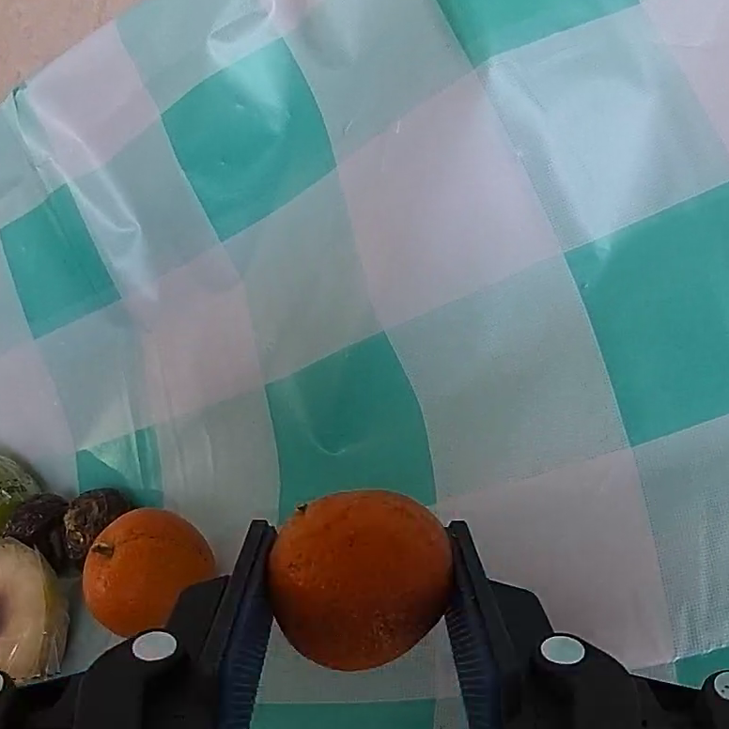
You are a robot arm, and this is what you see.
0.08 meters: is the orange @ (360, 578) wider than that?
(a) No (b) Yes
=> (a)
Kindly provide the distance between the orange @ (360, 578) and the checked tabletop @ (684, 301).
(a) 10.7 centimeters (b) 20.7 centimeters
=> (a)
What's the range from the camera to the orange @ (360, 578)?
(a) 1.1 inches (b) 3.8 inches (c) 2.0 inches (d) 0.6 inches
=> (b)
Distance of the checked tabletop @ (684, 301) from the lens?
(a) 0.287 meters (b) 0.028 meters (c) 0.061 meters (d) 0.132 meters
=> (d)
